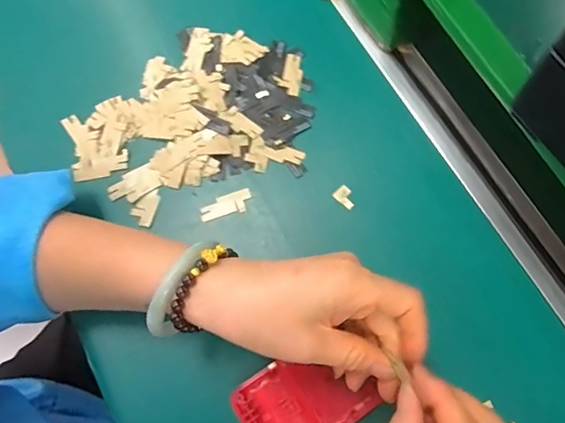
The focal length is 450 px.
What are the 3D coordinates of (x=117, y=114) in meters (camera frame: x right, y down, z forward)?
(-0.132, -0.080, 0.390)

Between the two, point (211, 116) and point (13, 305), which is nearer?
point (13, 305)

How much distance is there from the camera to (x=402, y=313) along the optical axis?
23.9 centimetres

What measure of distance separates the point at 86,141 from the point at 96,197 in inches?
2.07

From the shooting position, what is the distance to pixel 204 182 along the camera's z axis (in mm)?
371

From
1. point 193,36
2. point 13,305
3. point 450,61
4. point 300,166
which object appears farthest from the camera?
point 450,61

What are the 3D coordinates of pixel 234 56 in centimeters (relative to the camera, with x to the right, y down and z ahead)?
(-4.0, -13.5, 40.1)

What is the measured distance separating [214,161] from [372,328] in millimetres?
189

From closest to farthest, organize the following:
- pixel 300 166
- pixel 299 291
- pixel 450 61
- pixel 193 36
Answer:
pixel 299 291
pixel 300 166
pixel 193 36
pixel 450 61

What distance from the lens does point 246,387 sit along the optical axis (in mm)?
316

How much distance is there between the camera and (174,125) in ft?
1.242

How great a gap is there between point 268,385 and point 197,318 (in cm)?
9.7

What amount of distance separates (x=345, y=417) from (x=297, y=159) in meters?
0.194

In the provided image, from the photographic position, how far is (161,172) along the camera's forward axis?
374 mm

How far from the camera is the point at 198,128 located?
37.4 centimetres

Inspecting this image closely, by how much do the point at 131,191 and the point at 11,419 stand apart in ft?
0.546

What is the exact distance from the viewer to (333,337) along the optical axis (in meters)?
0.244

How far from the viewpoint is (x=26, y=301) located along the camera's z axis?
29.8cm

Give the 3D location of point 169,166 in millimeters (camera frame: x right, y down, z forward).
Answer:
(-87, -36, 373)

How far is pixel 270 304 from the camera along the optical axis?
0.236 meters

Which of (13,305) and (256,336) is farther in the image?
(13,305)

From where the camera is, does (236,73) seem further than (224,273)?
Yes

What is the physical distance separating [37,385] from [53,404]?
2.3 cm
